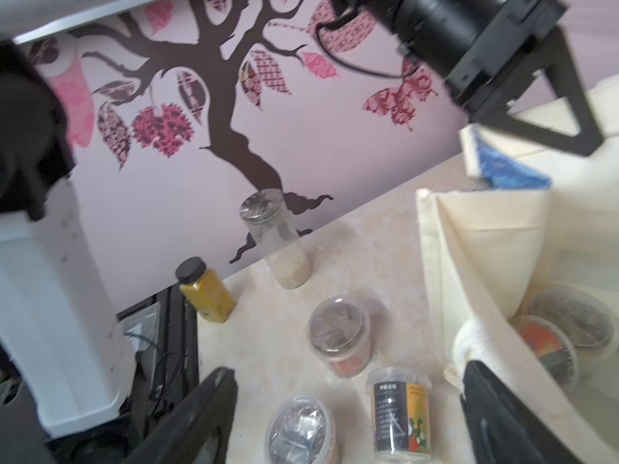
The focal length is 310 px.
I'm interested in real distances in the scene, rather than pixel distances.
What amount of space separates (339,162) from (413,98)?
212mm

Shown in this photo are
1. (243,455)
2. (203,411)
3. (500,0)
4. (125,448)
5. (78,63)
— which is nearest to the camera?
(203,411)

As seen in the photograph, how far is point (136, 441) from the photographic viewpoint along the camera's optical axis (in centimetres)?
30.8

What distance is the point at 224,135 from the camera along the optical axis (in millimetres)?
576

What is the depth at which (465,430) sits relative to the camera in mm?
314

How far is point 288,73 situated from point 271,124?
9.2 cm

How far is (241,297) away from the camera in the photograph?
1.916 feet

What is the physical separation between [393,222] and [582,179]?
0.407m

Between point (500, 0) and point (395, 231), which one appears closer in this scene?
point (500, 0)

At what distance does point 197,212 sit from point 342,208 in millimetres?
307

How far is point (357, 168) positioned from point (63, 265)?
1.804 feet

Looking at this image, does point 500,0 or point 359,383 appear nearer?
point 500,0

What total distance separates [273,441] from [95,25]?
1.803ft

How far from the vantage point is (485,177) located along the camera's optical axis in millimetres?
206

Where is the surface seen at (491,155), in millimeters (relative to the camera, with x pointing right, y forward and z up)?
(130, 200, 51)

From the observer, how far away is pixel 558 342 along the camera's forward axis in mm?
261

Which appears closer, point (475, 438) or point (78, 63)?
point (475, 438)

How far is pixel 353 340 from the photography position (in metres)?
0.366

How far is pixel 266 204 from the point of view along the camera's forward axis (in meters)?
0.477

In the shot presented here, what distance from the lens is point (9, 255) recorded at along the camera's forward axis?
0.689 feet

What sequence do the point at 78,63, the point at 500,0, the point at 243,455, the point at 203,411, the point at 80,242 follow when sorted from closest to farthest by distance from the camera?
the point at 203,411 → the point at 500,0 → the point at 80,242 → the point at 243,455 → the point at 78,63

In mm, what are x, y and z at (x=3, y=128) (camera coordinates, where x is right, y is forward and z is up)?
(-164, 188, 54)

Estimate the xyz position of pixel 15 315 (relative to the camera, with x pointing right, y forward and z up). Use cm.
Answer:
(-18.7, 23.0, -4.9)
